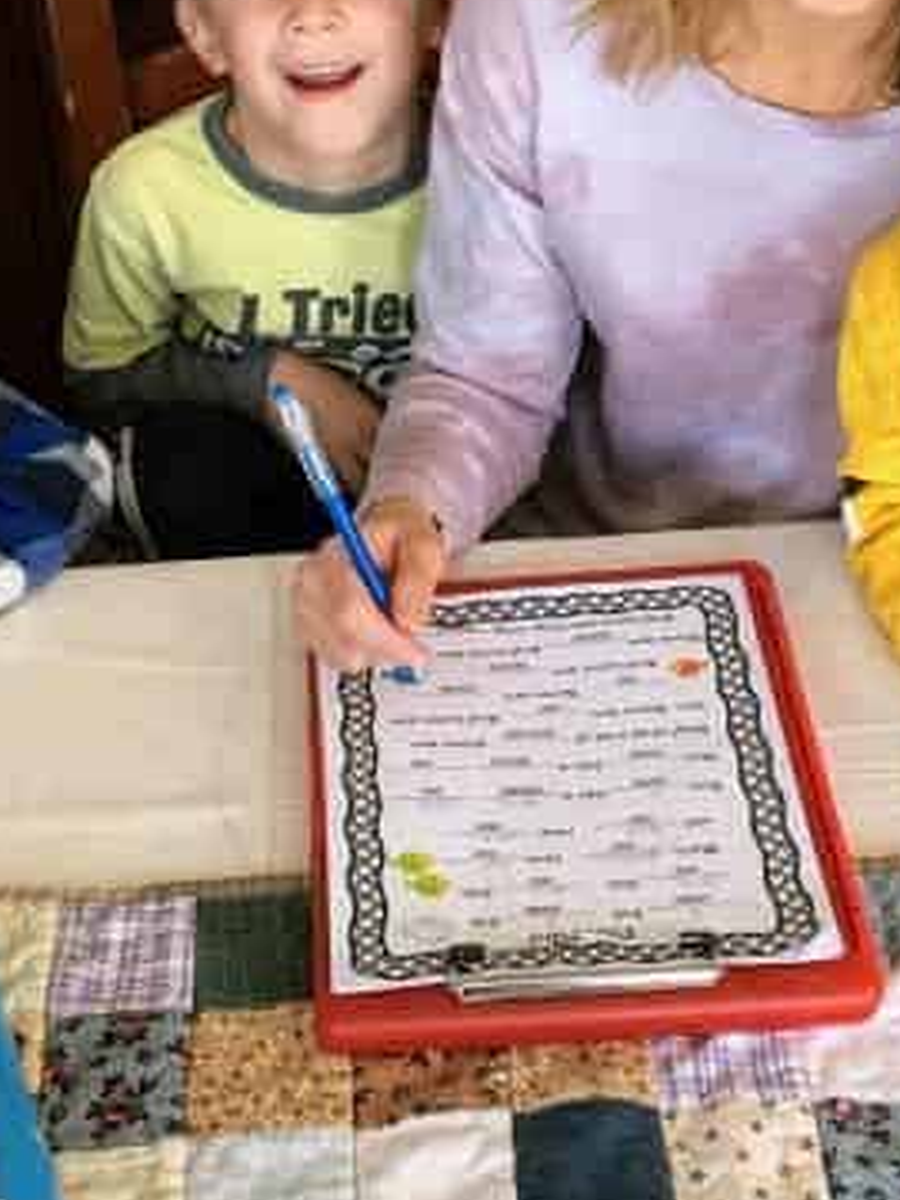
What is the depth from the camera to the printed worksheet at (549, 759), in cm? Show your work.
Edges: (319, 802), (809, 806)
Actual size parallel to the image plane ≈ 20.3 cm
Size in the image = √((809 - 319)² + (806 - 802)²) = 490 px
Focal length ≈ 2310 px
Distance = focal length × actual size / size in the image = 2310 × 20.3 / 490 = 95.7 cm
